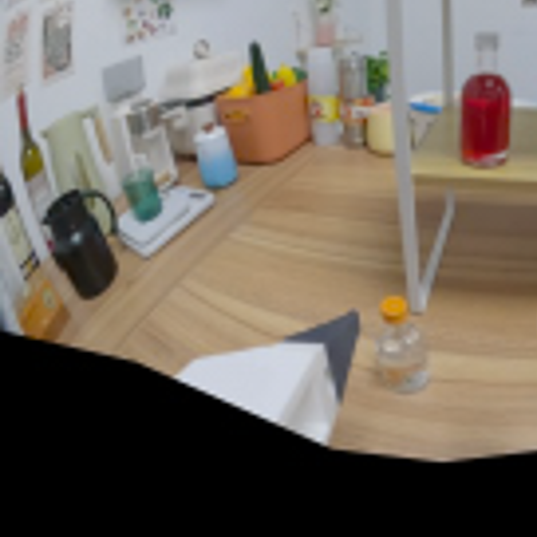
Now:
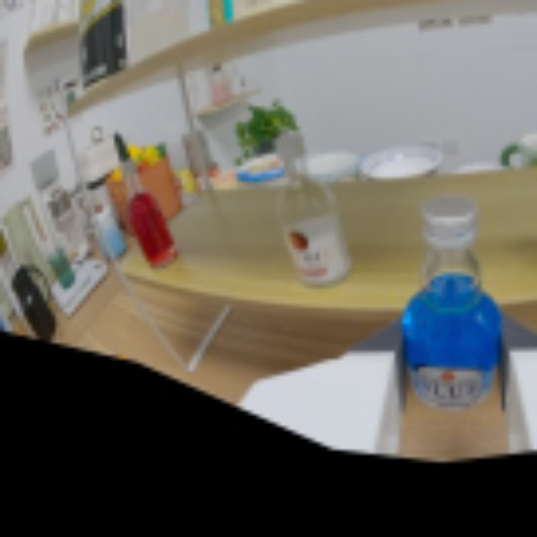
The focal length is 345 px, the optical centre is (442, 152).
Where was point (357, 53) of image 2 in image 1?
[457, 18]
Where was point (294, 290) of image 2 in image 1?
out of view
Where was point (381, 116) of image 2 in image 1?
hidden
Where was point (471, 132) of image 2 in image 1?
out of view
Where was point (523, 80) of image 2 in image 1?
out of view
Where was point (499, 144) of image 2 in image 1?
out of view
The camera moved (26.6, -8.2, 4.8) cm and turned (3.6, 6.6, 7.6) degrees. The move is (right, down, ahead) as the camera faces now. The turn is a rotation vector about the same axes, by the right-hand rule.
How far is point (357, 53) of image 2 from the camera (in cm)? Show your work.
In image 1: (457, 18)
Lens distortion: too large to triangulate
Depth: about 193.8 cm
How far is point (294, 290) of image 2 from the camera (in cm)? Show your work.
In image 1: out of view, so can't triangulate
Depth: about 20.5 cm
